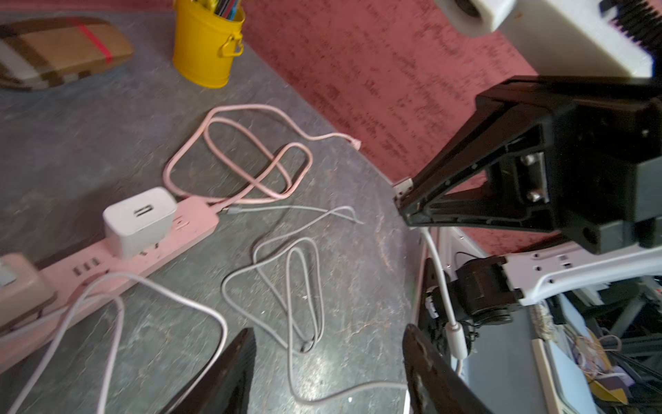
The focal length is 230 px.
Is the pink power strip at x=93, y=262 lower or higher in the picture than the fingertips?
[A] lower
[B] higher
B
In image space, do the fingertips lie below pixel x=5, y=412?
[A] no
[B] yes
A
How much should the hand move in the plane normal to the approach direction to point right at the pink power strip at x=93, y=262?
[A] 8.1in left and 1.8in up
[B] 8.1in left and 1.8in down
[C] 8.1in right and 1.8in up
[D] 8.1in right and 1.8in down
B
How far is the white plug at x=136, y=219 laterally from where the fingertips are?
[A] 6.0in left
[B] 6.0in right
A
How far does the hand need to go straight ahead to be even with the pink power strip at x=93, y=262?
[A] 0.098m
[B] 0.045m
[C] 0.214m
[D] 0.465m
A
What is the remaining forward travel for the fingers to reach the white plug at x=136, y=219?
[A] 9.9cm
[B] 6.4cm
A
